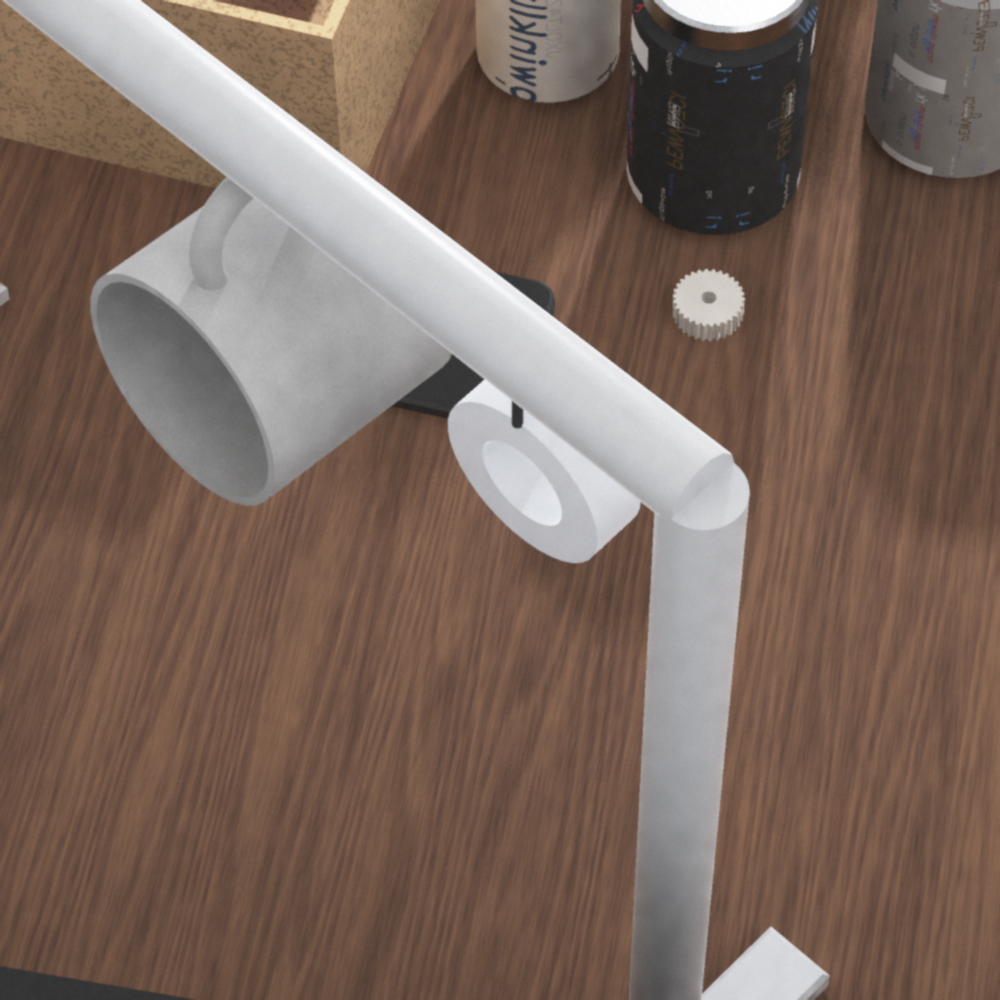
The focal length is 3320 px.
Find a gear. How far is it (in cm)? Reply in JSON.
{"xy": [708, 305], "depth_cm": 143.5}
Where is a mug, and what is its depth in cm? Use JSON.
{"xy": [267, 336], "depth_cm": 100.0}
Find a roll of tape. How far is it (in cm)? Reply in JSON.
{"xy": [536, 479], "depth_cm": 100.1}
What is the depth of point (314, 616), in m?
1.362
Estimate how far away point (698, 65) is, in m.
1.371
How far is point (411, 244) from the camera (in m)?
0.931
